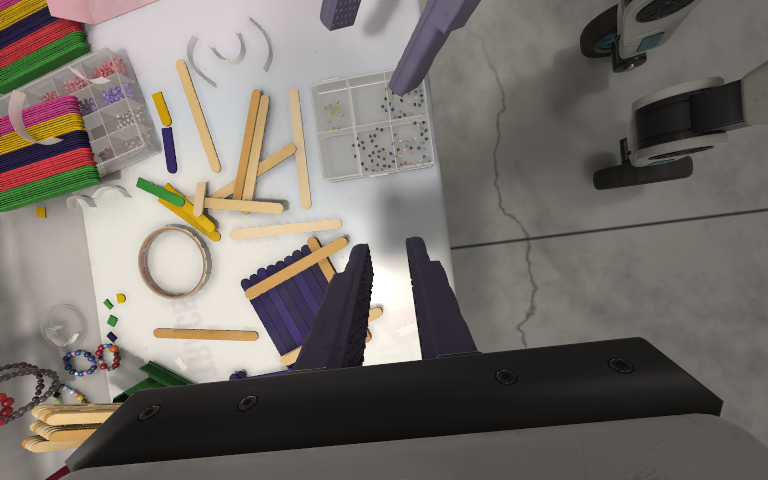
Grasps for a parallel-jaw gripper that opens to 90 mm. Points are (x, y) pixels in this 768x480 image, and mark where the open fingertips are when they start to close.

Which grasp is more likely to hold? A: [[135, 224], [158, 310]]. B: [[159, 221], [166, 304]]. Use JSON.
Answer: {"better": "B", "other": "slips"}

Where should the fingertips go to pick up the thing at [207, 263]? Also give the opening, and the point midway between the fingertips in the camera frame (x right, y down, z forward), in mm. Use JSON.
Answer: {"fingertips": [[167, 218], [186, 305]], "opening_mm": 90, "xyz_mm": [-209, 22, 308]}

